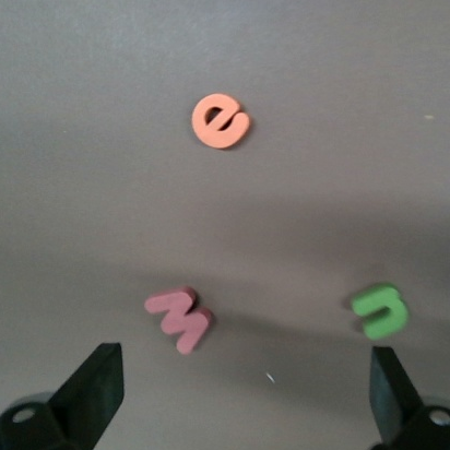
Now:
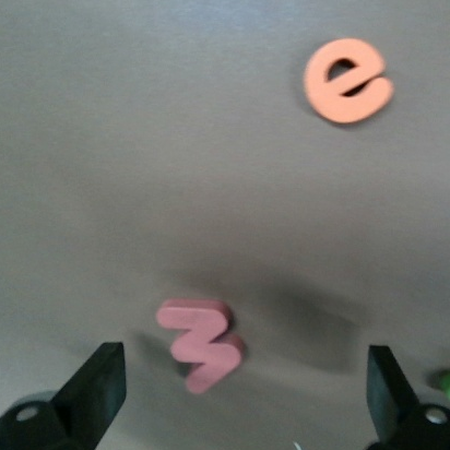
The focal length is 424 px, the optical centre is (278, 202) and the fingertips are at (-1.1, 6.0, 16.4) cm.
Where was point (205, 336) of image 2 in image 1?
[180, 311]
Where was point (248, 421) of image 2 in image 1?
[229, 364]
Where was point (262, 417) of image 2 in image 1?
[238, 360]
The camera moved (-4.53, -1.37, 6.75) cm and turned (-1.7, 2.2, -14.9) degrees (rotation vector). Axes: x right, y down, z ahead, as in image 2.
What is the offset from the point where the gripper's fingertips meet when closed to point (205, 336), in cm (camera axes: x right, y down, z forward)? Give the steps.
In image 1: (180, 311)
Lens distortion: small
Without the rotation = (180, 311) rotated by (1.7, -2.2, 14.9) degrees = (140, 268)
Parallax in y = 268 - 336 = -68 px
Pixels from centre = 268 - 202 = 66 px
Depth = (focal length * move down - pixels from centre * move ahead) / parallax = (424 * (-1.37) - 66 * 6.75) / (-68) = (-580.88 - 445.5) / (-68) = -1026.38 / (-68) = 15.1 cm
Right of the camera = (x - centre x) * depth / focal length = (205 - 278) * 15.1 / 424 = -2.6 cm
Down from the camera = (y - centre y) * depth / focal length = (336 - 202) * 15.1 / 424 = 4.8 cm
From the fingertips = (right, down, depth) - fingertips = (-2.6, 4.8, 15.1) - (-1.1, 6.0, 16.4) = (-1.5, -1.2, -1.3) cm
If I closed now, would that point be between the fingertips? maybe
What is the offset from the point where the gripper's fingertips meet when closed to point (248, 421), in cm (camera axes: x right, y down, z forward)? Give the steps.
In image 1: (229, 364)
Lens distortion: small
Without the rotation = (229, 364) rotated by (1.7, -2.2, 14.9) degrees = (175, 331)
Parallax in y = 331 - 421 = -90 px
Pixels from centre = 331 - 202 = 129 px
Depth = (focal length * move down - pixels from centre * move ahead) / parallax = (424 * (-1.37) - 129 * 6.75) / (-90) = (-580.88 - 870.75) / (-90) = -1451.63 / (-90) = 16.1 cm
Right of the camera = (x - centre x) * depth / focal length = (248 - 278) * 16.1 / 424 = -1.1 cm
Down from the camera = (y - centre y) * depth / focal length = (421 - 202) * 16.1 / 424 = 8.3 cm
From the fingertips = (right, down, depth) - fingertips = (-1.1, 8.3, 16.1) - (-1.1, 6.0, 16.4) = (0.0, 2.3, -0.3) cm
If I closed now, would that point be between the fingertips? no
